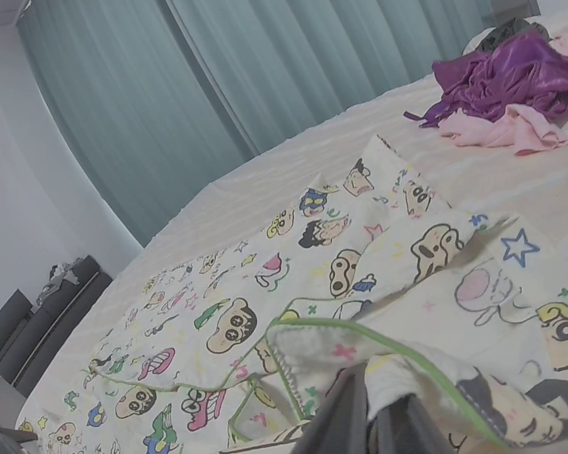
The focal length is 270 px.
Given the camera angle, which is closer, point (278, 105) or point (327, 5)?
point (327, 5)

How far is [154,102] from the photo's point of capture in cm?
171.9

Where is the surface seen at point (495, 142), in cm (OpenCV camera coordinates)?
(23.4, -10.0, 23.3)

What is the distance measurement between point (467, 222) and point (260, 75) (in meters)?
1.61

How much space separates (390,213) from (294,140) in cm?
98.1

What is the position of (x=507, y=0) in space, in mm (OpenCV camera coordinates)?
(1036, -1201, 782)

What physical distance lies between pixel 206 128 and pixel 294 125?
0.60 metres

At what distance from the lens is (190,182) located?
197.2 centimetres

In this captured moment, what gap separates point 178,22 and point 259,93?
2.297 ft

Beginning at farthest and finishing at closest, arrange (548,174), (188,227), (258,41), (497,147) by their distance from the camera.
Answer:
(258,41)
(188,227)
(497,147)
(548,174)

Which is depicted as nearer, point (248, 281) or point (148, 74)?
point (248, 281)

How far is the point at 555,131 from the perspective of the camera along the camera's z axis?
171 millimetres

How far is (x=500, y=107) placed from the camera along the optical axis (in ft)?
0.76

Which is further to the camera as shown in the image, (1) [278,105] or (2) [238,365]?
(1) [278,105]

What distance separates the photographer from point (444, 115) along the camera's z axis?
363 millimetres

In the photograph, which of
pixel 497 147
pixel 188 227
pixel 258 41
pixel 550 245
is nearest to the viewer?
pixel 550 245

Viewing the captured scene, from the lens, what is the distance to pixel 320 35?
1.26m

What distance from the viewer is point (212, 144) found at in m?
1.77

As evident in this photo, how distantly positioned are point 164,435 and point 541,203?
1.107 feet

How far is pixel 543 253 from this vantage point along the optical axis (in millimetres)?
102

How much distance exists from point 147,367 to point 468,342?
31.3 centimetres

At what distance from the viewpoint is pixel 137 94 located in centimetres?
170.2

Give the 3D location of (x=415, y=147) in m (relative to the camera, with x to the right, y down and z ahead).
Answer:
(0.189, -0.120, 0.352)
